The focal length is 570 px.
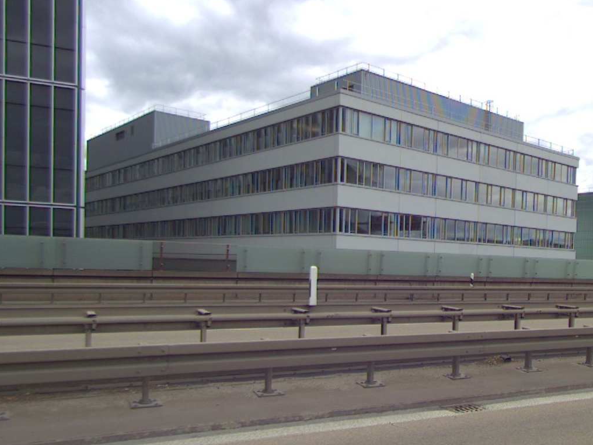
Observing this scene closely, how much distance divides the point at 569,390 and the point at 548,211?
194 feet

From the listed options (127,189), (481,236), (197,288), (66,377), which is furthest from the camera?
(127,189)

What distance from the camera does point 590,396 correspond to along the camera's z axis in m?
6.55

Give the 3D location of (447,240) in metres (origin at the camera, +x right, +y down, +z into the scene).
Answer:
(13.72, 1.52, 50.96)

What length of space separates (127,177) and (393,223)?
1782 inches

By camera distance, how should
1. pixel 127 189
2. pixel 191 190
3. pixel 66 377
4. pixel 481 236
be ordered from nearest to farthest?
pixel 66 377, pixel 481 236, pixel 191 190, pixel 127 189

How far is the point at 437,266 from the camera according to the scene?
84.7 ft

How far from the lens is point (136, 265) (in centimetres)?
2122

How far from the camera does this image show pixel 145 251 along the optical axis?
21405mm

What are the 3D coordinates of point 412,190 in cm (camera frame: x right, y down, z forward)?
(996, -273, 4859)

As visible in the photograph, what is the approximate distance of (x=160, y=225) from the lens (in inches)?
2831

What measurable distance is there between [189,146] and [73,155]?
20383mm

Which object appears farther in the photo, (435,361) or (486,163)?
(486,163)

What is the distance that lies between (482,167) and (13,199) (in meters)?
38.9

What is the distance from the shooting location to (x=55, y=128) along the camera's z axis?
46.1m

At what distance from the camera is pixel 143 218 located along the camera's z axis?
76601 millimetres

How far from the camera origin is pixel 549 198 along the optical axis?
61.0 m

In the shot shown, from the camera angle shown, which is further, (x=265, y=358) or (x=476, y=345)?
(x=476, y=345)

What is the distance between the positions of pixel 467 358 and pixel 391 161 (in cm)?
3969

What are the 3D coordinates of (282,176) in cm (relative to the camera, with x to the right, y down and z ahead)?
(-96, -370, 5008)

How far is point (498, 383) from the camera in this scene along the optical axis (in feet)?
22.7

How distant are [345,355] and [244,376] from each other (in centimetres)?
139

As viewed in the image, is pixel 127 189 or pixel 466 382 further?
pixel 127 189
